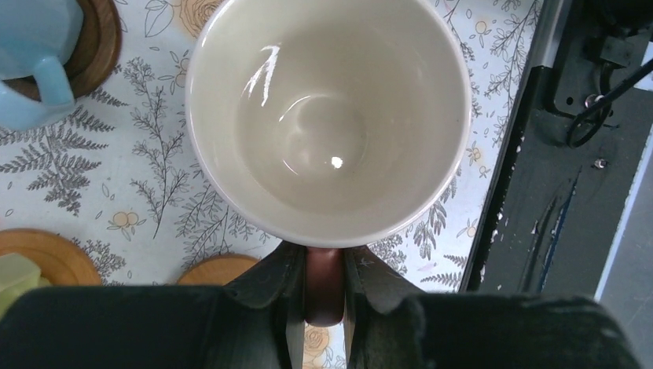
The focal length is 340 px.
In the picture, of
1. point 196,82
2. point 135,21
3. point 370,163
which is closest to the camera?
point 196,82

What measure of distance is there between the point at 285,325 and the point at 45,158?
23.9 cm

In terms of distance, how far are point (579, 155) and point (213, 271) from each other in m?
0.309

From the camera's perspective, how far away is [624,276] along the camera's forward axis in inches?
12.15

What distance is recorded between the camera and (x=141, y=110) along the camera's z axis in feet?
0.739

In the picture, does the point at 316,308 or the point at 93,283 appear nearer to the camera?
the point at 316,308

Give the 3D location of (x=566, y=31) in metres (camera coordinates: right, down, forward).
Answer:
(0.187, -0.119, 0.261)

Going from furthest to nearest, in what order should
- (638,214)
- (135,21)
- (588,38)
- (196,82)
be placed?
(638,214) → (588,38) → (135,21) → (196,82)

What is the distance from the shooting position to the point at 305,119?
0.453 feet

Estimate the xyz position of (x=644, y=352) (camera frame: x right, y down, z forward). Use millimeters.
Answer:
(316, 167, 328)

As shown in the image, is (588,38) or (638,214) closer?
(588,38)

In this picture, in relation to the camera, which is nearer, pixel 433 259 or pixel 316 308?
pixel 316 308

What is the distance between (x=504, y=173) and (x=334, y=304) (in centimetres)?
22.2

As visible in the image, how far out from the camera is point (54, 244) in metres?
0.224

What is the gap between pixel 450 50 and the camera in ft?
0.321

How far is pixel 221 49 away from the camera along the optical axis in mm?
101

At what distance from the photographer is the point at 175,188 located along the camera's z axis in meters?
0.237

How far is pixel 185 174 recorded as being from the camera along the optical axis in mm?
236

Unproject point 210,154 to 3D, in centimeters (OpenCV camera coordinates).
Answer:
(-3.3, -0.9, 9.8)

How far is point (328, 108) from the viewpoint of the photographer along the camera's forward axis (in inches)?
5.45

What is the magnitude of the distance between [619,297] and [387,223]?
1.140ft

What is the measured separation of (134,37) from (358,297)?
0.754 feet

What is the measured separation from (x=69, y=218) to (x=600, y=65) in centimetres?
41.1
